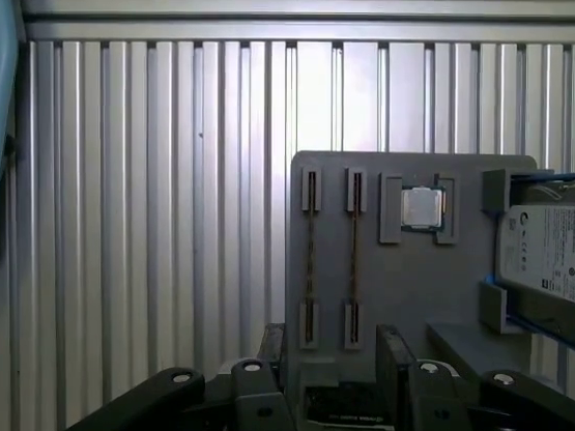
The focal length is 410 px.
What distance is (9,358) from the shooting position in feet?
1.18

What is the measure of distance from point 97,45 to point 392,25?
251 millimetres

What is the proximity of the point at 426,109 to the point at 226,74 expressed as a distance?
0.565 ft

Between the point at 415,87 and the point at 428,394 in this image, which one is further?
the point at 415,87

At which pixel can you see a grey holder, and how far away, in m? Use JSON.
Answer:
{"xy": [467, 335], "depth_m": 0.315}

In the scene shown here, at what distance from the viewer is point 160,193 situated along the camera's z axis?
35.1cm

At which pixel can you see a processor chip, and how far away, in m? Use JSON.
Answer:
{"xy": [423, 208], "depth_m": 0.328}

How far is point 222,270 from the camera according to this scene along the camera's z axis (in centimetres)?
35.2

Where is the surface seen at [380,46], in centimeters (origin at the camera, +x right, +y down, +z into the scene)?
(8.0, -14.4, 34.3)

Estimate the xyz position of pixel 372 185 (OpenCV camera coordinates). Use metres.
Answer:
(0.070, -0.024, 0.335)

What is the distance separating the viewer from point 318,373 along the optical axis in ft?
1.09

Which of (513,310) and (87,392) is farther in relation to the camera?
(87,392)

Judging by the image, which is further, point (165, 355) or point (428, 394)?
point (165, 355)

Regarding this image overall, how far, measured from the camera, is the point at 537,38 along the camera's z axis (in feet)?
1.10

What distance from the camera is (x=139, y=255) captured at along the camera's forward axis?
1.161 ft

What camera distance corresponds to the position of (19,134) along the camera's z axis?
0.35 meters

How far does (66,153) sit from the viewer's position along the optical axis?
0.35m

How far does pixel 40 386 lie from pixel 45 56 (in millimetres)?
284

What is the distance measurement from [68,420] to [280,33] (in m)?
0.38
